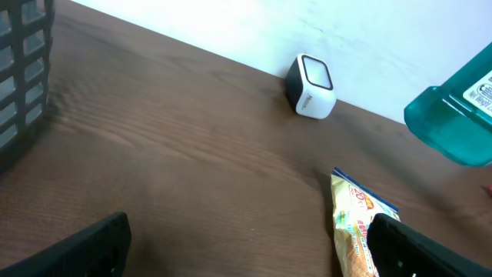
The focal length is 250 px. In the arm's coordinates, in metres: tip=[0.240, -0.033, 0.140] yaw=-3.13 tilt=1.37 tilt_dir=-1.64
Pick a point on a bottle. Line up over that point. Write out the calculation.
Bottle: at (448, 115)
Going straight down, the gripper lands: below the picture
Gap right in the picture ≈ 0.138 m
Gap up in the picture ≈ 0.098 m
Picture right, in the arm's axes = (cos(yaw), sin(yaw)) = (cos(-3.13), sin(-3.13)) = (-1.000, -0.012)
Picture up, in the arm's axes = (-sin(yaw), cos(yaw)) = (0.012, -1.000)
Move = gap right * picture right + gap up * picture up = 0.138 * (-1.000, -0.012) + 0.098 * (0.012, -1.000) = (-0.137, -0.100) m
Goal = tip + move = (0.240, -0.033) + (-0.137, -0.100) = (0.103, -0.133) m
Distance to move = sqrt((-0.137)^2 + (-0.100)^2) = 0.170 m
Lined up to begin with (within 0.02 m)? 0.170 >= 0.02, so no
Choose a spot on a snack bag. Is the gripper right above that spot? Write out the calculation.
Snack bag: at (357, 204)
Going straight down, the gripper lands: below the picture
Gap right in the picture ≈ 0.202 m
Gap up in the picture ≈ 0.147 m
Picture right, in the arm's axes = (cos(yaw), sin(yaw)) = (cos(-3.13), sin(-3.13)) = (-1.000, -0.012)
Picture up, in the arm's axes = (-sin(yaw), cos(yaw)) = (0.012, -1.000)
Move = gap right * picture right + gap up * picture up = 0.202 * (-1.000, -0.012) + 0.147 * (0.012, -1.000) = (-0.200, -0.149) m
Goal = tip + move = (0.240, -0.033) + (-0.200, -0.149) = (0.040, -0.182) m
Distance to move = sqrt((-0.200)^2 + (-0.149)^2) = 0.249 m
Lined up (within 0.02 m)? 0.249 >= 0.02, so no
